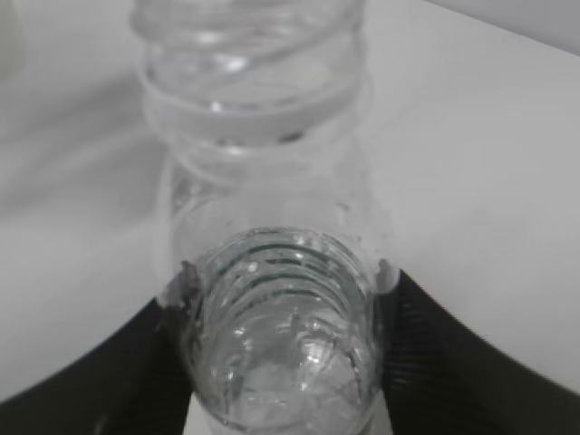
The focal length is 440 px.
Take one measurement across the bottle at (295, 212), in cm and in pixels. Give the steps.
Real size ~ 12.7 cm
Edges: (160, 225), (377, 205)
Size in the image = sqrt((377 - 160)**2 + (225 - 205)**2) = 218 px
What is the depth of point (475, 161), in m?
0.281
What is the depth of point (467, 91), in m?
0.333
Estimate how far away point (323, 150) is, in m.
0.298
